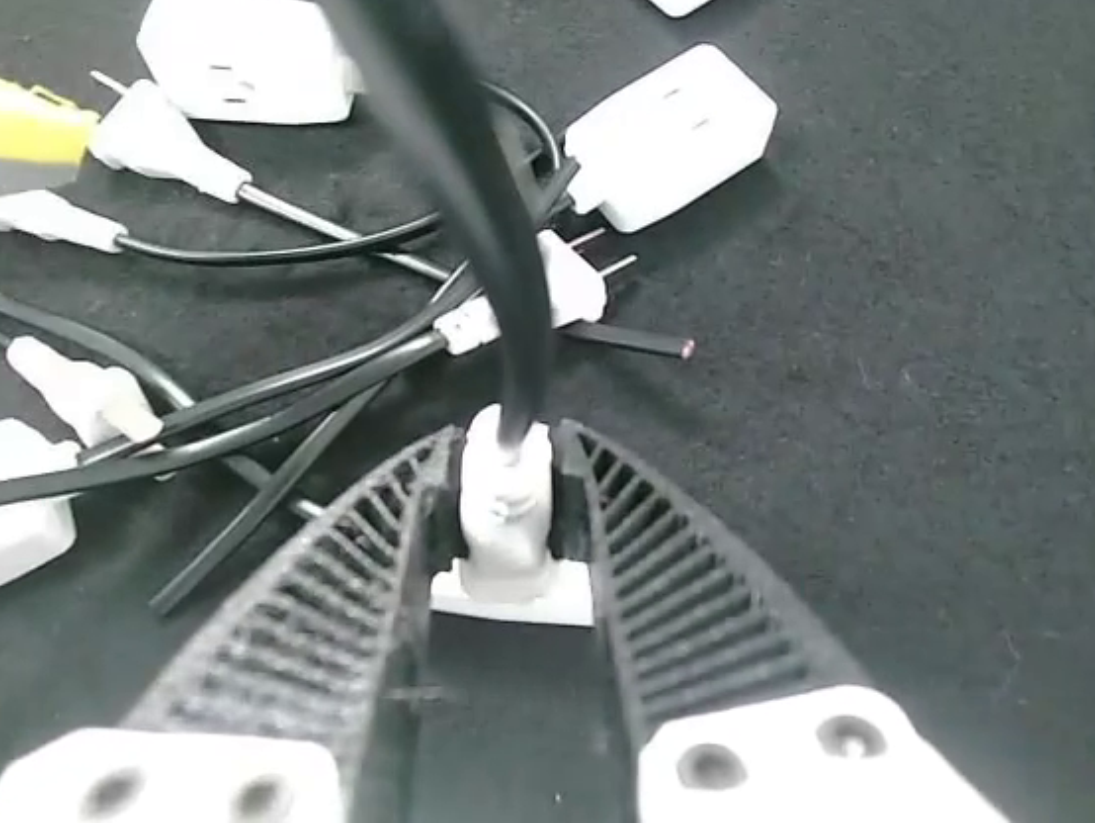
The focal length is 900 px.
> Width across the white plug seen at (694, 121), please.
approximately 33 mm
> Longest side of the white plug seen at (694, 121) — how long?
approximately 54 mm
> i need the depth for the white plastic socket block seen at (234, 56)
approximately 226 mm
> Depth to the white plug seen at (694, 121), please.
approximately 222 mm
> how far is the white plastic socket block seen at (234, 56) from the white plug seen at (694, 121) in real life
approximately 116 mm
